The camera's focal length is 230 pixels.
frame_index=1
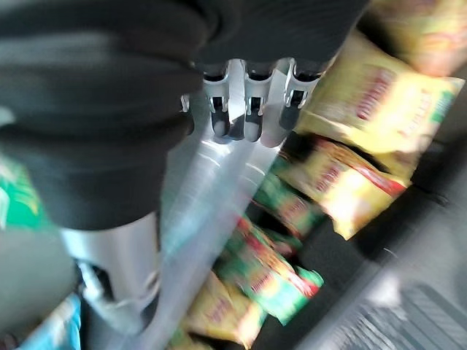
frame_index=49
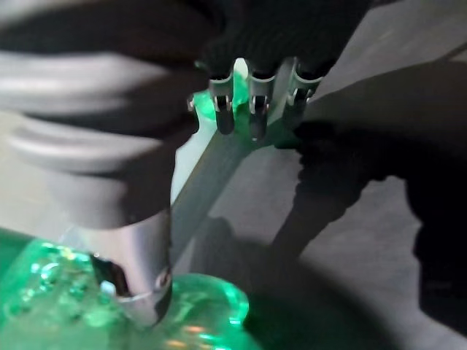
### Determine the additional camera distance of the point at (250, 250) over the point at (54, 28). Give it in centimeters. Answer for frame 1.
Roughly 52 cm farther from the camera.

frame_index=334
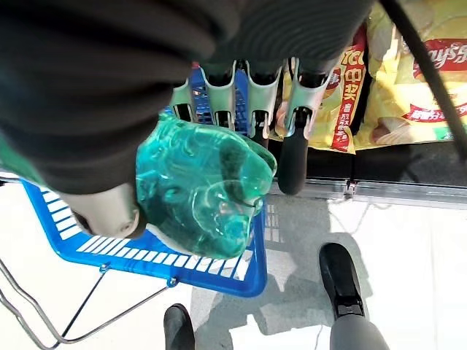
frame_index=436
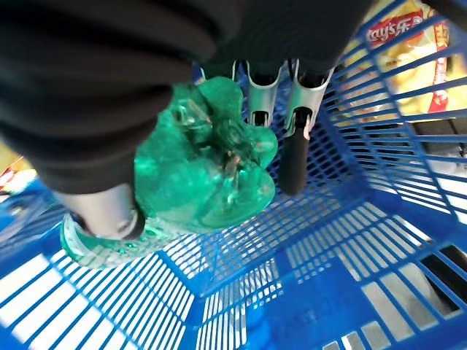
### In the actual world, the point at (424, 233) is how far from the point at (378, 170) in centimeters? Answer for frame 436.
Around 9 cm, point to point.

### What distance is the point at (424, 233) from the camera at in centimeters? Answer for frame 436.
Looks like 24 cm.

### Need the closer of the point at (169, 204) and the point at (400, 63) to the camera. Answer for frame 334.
That's the point at (169, 204).

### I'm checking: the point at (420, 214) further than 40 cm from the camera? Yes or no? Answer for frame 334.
yes

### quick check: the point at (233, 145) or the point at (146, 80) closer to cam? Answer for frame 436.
the point at (146, 80)

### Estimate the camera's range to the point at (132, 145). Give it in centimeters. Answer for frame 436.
Approximately 6 cm.

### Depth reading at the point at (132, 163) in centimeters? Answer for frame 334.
7 cm.

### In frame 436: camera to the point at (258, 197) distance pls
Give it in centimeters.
Maybe 10 cm.

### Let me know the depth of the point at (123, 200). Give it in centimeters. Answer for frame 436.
About 8 cm from the camera.

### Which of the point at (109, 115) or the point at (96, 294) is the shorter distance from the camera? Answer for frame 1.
Should be the point at (109, 115).

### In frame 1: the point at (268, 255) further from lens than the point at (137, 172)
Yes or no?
yes

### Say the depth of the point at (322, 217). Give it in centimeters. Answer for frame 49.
14 cm from the camera.

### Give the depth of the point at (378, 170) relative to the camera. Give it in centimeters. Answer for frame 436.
It's roughly 29 cm from the lens.

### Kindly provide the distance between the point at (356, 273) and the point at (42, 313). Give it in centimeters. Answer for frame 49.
About 13 cm apart.

